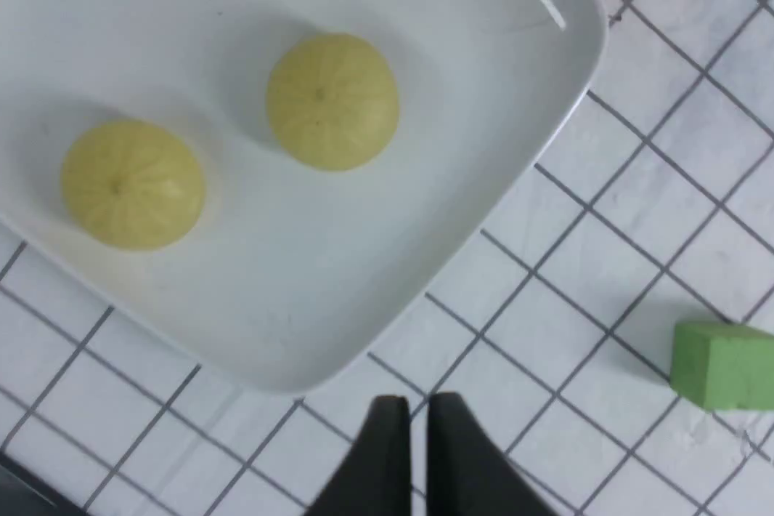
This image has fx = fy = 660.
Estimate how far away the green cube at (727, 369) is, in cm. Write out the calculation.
Physical size ~ 3.8 cm
Edge pixels: (725, 408), (731, 324)
Size in the image = sqrt((731 - 725)**2 + (408 - 324)**2) = 84 px
Distance from the camera = focal length * physical size / size in the image = 660 * 3.8 / 84 = 29.9 cm
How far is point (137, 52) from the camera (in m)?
0.283
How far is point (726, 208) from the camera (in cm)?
31.0
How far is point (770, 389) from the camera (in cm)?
28.6
